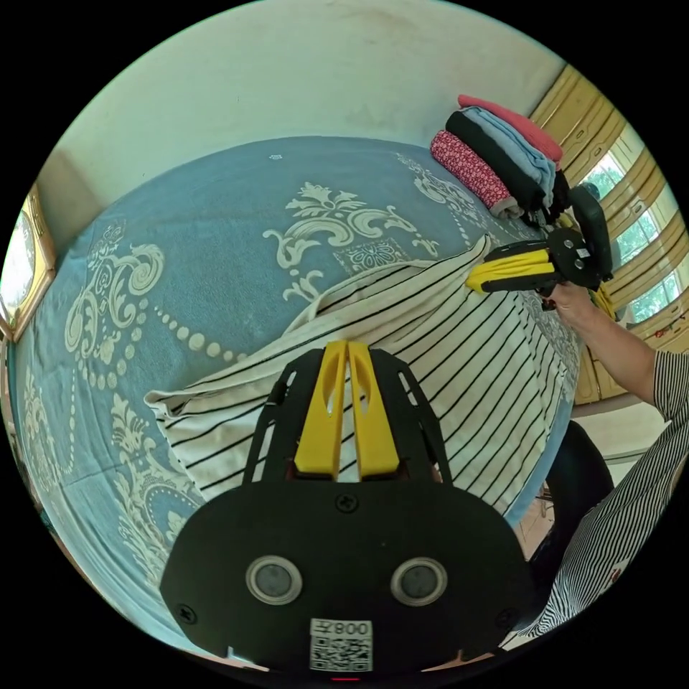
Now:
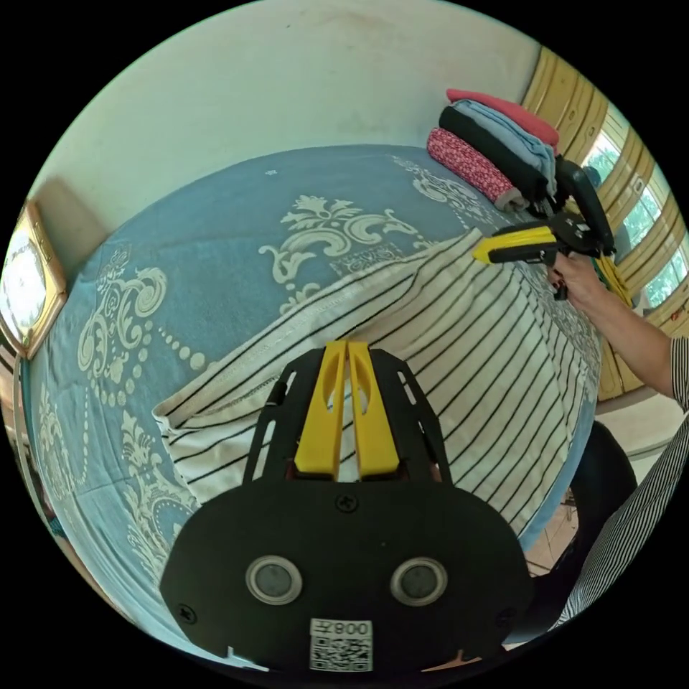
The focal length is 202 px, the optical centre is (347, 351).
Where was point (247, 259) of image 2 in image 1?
[251, 242]
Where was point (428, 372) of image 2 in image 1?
[422, 362]
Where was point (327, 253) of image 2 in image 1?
[331, 243]
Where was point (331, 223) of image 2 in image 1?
[335, 214]
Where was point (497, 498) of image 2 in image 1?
[481, 481]
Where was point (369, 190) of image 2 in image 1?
[373, 184]
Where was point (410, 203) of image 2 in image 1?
[410, 201]
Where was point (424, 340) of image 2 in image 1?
[419, 332]
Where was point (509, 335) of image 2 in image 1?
[495, 334]
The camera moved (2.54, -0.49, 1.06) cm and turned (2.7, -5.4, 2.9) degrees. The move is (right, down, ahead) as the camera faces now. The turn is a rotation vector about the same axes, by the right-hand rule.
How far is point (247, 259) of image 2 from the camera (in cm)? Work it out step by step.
Match in image 1: (251, 242)
Lens distortion: too large to triangulate
Depth ≈ 27.4 cm
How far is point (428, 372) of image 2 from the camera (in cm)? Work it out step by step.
Match in image 1: (422, 362)
Lens distortion: small
With the camera's turn undone = (422, 362) rotated by (-2.7, 5.4, -2.9) degrees = (446, 368)
Shift in x = 446 - 428 = 18 px
Pixels from centre = 446 - 347 = 99 px
Depth = (focal length * move right - pixels from centre * move ahead) / shift = (202 * 2.54 - 99 * 1.06) / 18 = (513.08 - 104.94) / 18 = 408.14 / 18 = 22.7 cm
